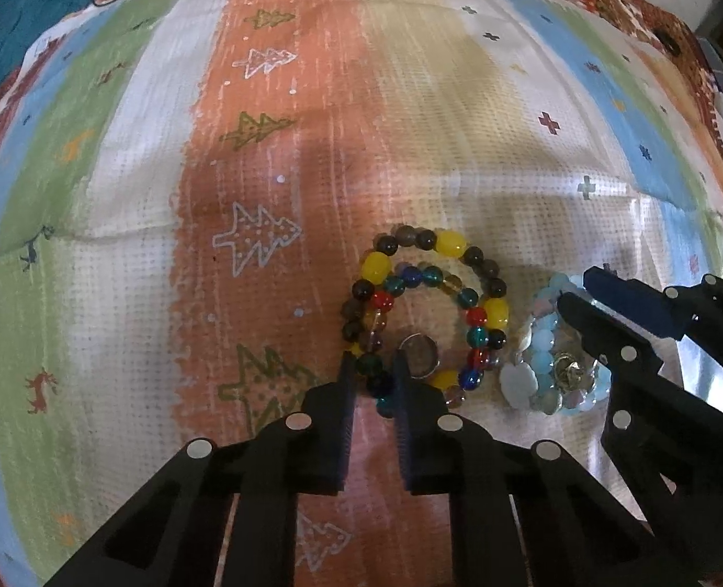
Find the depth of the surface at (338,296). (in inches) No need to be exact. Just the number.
5
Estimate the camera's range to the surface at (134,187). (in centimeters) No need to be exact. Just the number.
13
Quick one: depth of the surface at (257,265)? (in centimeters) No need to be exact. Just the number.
13
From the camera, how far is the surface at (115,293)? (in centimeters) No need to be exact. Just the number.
12
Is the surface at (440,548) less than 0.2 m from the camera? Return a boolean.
True
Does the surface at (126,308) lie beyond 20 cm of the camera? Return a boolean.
False
